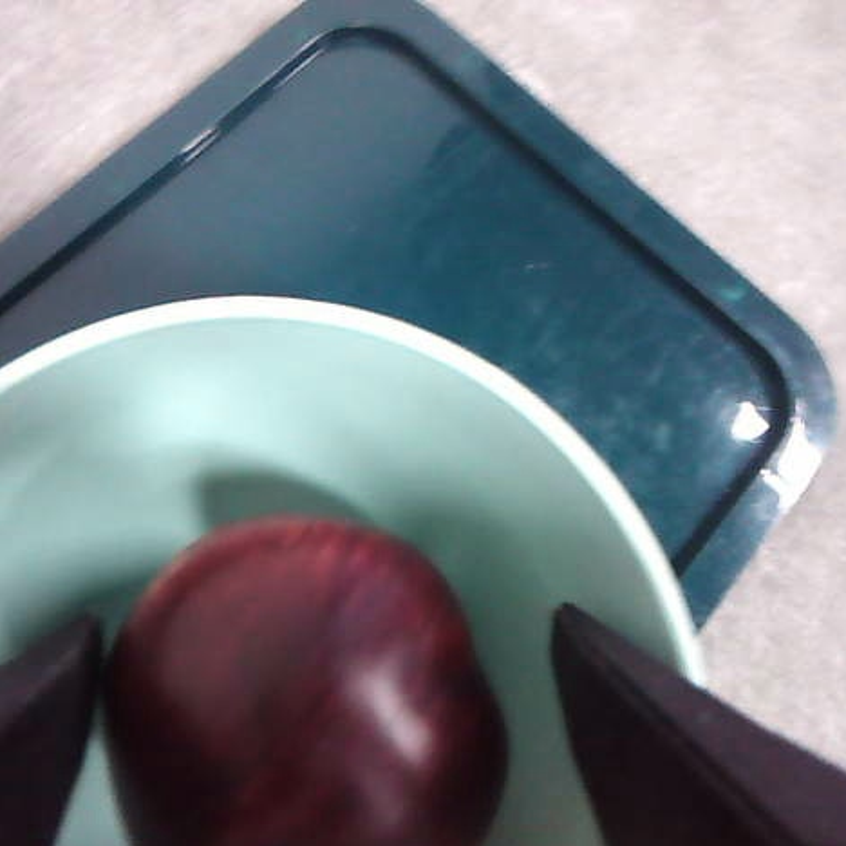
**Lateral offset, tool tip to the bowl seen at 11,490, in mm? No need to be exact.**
About 52 mm left, I think.

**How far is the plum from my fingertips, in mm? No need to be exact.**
Something like 23 mm.

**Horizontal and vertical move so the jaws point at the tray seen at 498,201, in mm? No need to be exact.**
Just 40 mm right and 54 mm up.

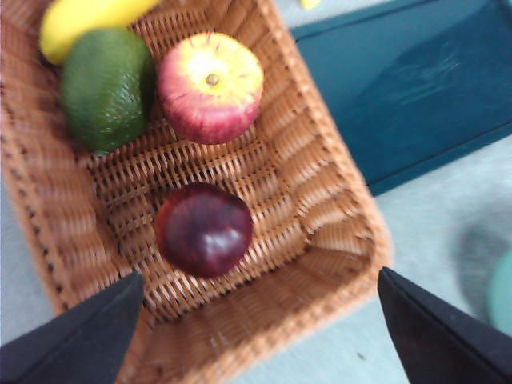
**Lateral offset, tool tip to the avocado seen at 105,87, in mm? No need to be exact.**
About 97 mm left, I think.

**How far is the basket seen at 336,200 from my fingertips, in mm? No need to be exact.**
Something like 140 mm.

